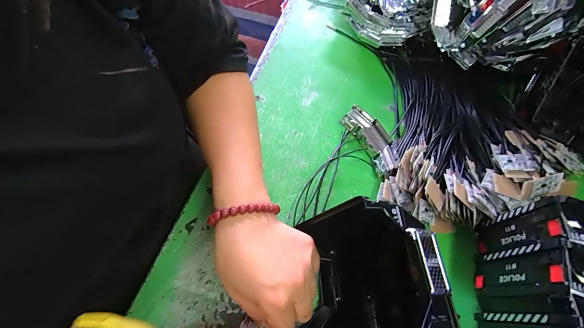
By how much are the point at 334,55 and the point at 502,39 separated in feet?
0.756

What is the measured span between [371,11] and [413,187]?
0.314m

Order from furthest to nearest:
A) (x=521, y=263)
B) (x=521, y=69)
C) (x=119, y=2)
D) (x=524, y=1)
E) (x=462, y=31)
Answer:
(x=521, y=69) > (x=462, y=31) > (x=524, y=1) > (x=521, y=263) > (x=119, y=2)

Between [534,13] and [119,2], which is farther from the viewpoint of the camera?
[534,13]

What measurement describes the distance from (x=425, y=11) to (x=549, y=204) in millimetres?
310

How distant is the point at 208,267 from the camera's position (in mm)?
288

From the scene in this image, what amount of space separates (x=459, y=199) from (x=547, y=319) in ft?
0.400

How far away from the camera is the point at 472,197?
0.973 ft

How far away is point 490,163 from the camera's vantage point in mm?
339

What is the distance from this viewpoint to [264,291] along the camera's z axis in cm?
21.2

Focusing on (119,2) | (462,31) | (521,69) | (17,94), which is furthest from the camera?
(521,69)

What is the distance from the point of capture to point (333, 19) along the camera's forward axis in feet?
1.643

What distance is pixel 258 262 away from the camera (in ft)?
0.722

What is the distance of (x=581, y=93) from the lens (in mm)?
410

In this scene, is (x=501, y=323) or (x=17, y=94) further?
(x=501, y=323)

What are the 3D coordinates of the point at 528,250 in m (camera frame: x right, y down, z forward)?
(0.210, 0.077, 0.241)

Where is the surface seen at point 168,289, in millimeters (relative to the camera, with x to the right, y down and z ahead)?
(-126, 127, 275)

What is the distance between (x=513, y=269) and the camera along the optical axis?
24.9 cm

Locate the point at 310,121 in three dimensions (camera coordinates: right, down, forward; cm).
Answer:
(2.6, -6.0, 38.6)

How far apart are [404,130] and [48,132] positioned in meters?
0.385

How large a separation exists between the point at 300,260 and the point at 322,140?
185 millimetres

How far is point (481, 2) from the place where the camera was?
0.345m

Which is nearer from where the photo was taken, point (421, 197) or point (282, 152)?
point (421, 197)
